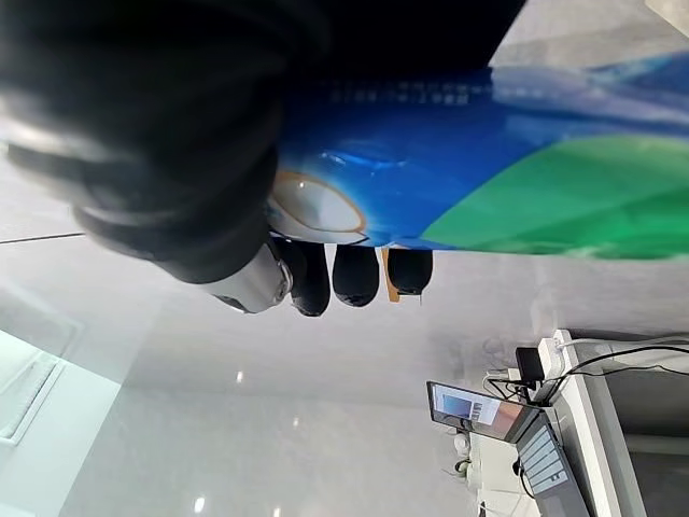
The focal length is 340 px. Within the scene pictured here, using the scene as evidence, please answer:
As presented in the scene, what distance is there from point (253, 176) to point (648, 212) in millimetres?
78

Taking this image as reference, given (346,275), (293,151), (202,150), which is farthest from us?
(346,275)

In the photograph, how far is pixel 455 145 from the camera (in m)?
0.07

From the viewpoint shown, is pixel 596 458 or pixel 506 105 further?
pixel 596 458

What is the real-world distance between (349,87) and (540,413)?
0.93 m

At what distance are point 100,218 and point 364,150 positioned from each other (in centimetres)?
5.0

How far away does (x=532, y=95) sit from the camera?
63 millimetres

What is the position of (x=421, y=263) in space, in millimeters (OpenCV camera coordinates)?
(38, -5, 136)

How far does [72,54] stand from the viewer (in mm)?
40

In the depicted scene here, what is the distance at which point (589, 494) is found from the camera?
65.3 centimetres

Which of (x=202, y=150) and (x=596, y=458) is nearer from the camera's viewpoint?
(x=202, y=150)

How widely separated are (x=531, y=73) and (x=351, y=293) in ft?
0.29

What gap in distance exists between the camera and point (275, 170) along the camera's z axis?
7.1cm

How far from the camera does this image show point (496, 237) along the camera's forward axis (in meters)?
0.08

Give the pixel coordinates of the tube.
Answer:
(506, 183)

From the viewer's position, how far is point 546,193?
69 mm

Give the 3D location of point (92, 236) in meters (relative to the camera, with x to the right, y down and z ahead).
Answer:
(-0.043, -0.007, 0.061)

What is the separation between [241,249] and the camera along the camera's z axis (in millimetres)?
78
